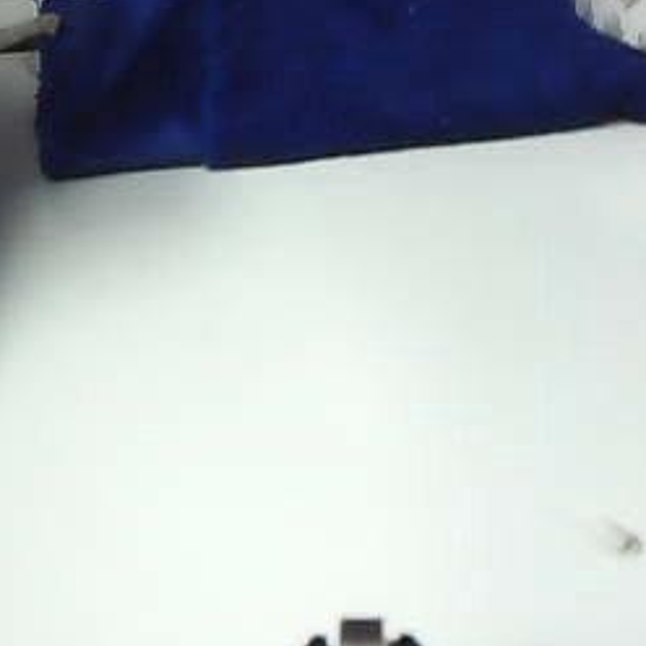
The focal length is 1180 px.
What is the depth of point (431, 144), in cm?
37.9
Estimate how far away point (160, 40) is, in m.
0.445
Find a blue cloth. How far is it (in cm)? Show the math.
Location: (264, 50)
Opposite edges: (43, 69), (585, 23)
Span in the image = √((585 − 43)² + (69 − 23)²) = 544 px
Real span ≈ 20.5 cm
Depth = focal length × real span ÷ span in the image = 1180 × 20.5 ÷ 544 = 44.5 cm
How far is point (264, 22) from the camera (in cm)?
43.5
